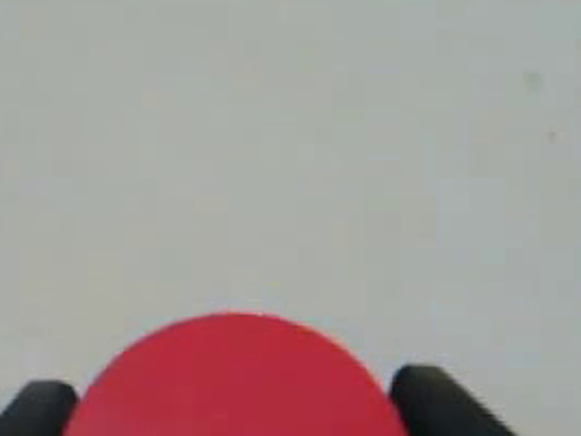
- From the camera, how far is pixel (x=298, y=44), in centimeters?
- 24.3cm
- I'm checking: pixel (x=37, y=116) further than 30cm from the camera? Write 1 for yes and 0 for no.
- 0
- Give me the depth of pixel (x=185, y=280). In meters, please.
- 0.211m
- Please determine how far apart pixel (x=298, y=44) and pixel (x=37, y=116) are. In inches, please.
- 2.4in
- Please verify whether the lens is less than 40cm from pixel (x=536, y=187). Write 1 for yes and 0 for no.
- 1
